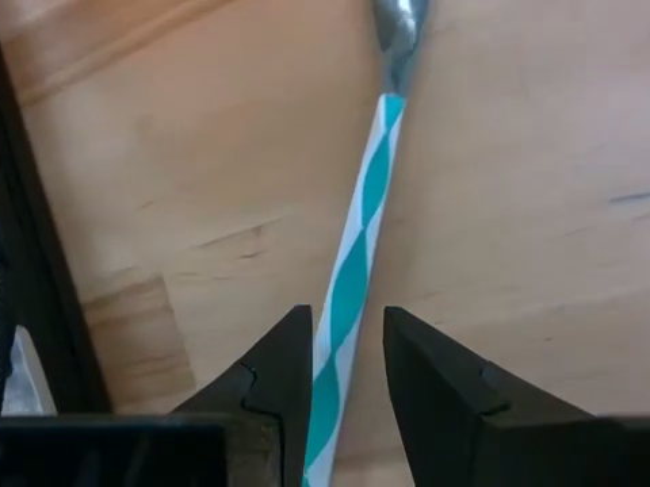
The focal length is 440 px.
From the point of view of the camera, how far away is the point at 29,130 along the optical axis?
0.469 ft

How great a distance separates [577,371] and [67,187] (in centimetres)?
16.2

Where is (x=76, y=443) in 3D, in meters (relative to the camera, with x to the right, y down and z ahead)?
(-0.020, 0.016, 0.034)

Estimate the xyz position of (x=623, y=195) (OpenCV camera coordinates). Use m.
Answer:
(0.073, -0.012, 0.109)

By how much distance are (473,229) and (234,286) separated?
2.76 inches

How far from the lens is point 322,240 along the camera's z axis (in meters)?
0.125

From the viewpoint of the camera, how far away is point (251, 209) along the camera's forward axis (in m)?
0.129

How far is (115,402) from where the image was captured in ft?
0.476

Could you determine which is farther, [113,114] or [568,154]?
[113,114]

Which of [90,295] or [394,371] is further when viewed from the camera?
[90,295]

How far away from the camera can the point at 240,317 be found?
133 millimetres

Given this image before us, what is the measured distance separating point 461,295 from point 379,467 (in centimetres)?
5.6

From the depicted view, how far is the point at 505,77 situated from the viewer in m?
0.112

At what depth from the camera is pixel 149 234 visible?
0.449ft

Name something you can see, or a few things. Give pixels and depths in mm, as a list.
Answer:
- blue-and-white striped utensil (355, 271): 120 mm

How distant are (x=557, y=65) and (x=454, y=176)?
0.036 meters

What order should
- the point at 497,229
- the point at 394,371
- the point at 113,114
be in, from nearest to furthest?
the point at 394,371
the point at 497,229
the point at 113,114

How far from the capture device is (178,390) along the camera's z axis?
0.140m
